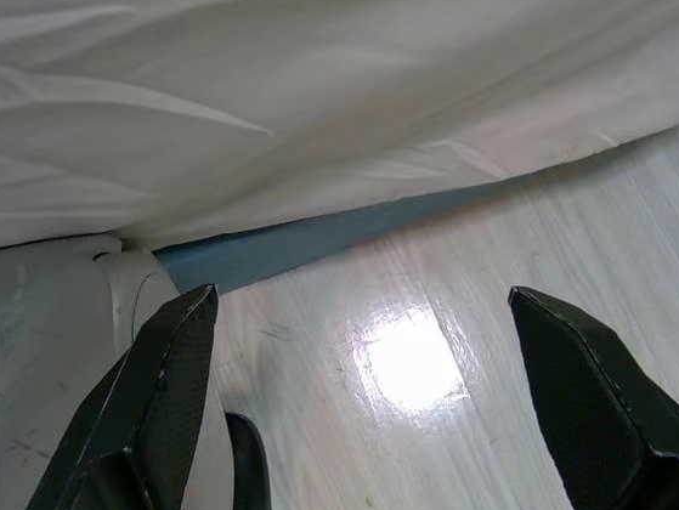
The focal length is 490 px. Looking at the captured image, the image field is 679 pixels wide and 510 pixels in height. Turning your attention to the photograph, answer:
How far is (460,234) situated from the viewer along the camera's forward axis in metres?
0.53

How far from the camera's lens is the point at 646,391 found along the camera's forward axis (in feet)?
0.25

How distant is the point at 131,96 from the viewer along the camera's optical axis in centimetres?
11.2

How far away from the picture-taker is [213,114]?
13.1 centimetres

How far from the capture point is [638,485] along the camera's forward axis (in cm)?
7.2

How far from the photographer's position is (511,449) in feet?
1.61

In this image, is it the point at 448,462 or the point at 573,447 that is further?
the point at 448,462

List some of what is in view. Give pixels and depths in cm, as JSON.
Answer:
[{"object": "glossy pale wood floor", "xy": [423, 366], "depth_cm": 50.0}]

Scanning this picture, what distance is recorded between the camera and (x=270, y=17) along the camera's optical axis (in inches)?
4.25

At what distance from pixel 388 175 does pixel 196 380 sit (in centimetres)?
18.7

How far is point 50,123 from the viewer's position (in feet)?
0.36

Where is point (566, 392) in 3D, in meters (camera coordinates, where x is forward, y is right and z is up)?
(0.090, 0.040, -0.024)

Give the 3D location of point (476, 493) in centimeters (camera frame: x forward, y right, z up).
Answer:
(48.2, 13.1, -22.8)

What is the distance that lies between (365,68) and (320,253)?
34.6 centimetres

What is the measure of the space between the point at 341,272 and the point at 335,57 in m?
0.39

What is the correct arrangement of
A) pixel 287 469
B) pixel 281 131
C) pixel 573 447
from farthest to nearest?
1. pixel 287 469
2. pixel 281 131
3. pixel 573 447

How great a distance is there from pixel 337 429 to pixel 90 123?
0.43 meters
